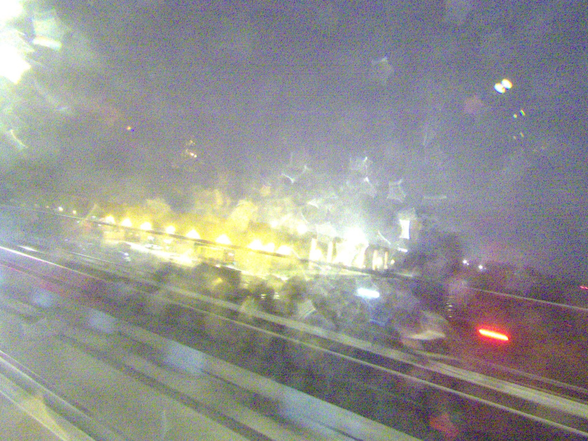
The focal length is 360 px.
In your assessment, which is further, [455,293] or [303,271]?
[303,271]

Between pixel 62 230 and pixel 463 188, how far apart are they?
965cm

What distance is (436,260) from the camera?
3.69 m

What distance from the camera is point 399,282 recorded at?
3.90 meters

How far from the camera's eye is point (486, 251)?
11.8ft

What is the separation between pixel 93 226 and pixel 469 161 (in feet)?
28.2

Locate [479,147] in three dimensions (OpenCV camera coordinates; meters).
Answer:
(1.85, -0.70, 3.55)

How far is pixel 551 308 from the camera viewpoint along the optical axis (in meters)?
4.06

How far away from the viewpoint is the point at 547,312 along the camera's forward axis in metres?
4.03

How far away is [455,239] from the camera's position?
3.69 meters

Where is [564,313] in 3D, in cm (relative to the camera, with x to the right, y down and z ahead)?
(303, 100, 393)

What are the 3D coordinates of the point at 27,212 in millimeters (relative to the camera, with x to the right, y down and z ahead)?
(-7409, -194, 10380)

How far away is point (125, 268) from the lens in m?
8.10

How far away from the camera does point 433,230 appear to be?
383cm

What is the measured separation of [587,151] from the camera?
55.3 inches

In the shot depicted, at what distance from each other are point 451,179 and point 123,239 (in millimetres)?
7160

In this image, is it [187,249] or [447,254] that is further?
[187,249]

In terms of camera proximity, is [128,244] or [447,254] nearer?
[447,254]

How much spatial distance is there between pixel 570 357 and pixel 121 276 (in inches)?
2396

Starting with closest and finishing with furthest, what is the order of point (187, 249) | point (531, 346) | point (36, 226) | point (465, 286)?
point (465, 286) → point (187, 249) → point (36, 226) → point (531, 346)

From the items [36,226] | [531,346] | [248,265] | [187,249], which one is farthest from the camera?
[531,346]

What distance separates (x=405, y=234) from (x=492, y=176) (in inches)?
39.1

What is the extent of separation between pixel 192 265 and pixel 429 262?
15.7 feet
